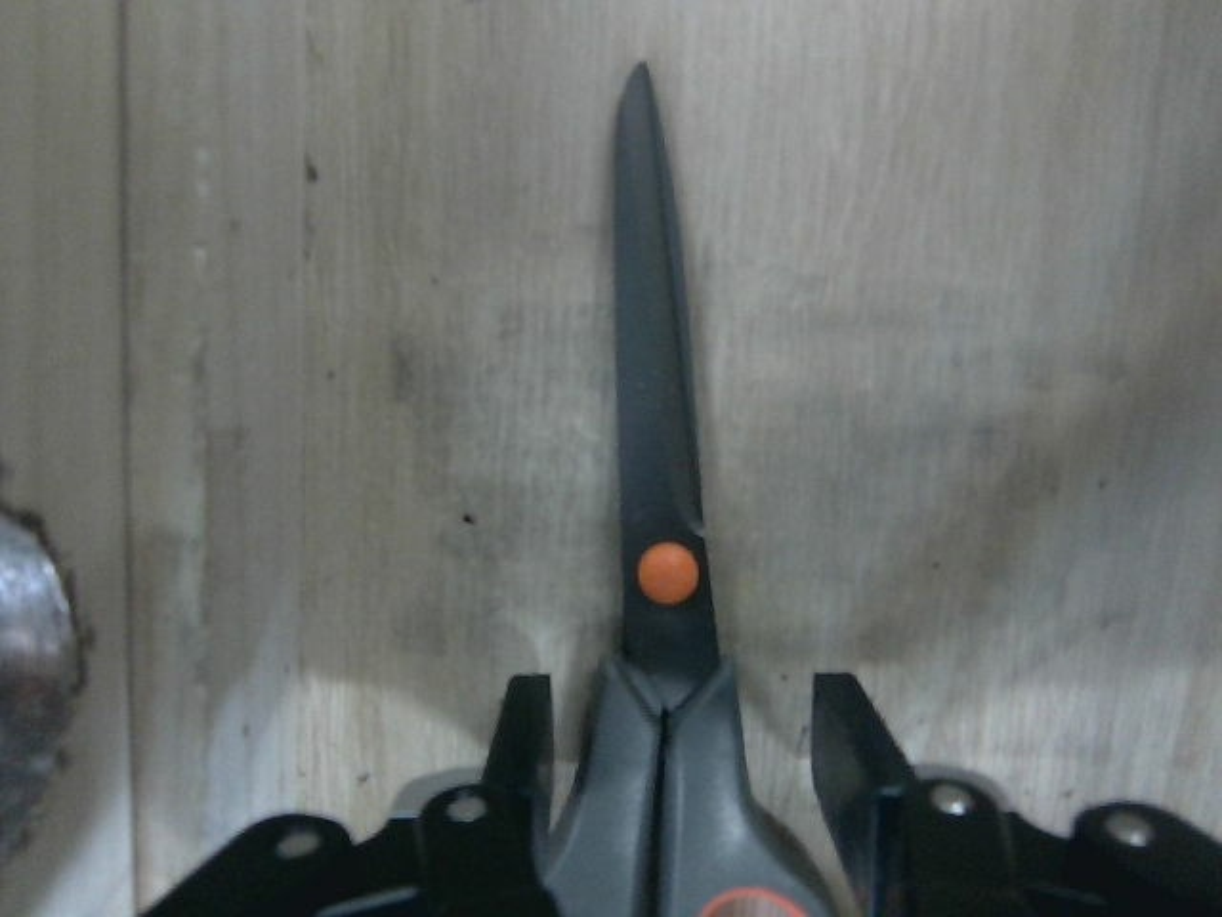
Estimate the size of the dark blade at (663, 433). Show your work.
True size ~ 9.5 cm
Endpoints: (650, 78), (673, 703)
Size in the image = sqrt((673 - 650)**2 + (703 - 78)**2) = 625 px
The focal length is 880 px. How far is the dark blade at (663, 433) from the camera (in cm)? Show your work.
Distance = focal length * true size / size in the image = 880 * 9.5 / 625 = 13.4 cm
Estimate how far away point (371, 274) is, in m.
0.14
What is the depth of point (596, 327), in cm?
14.2
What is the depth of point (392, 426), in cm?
14.2
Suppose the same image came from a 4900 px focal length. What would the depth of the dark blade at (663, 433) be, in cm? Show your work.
Distance = focal length * true size / size in the image = 4900 * 9.5 / 625 = 74.5 cm
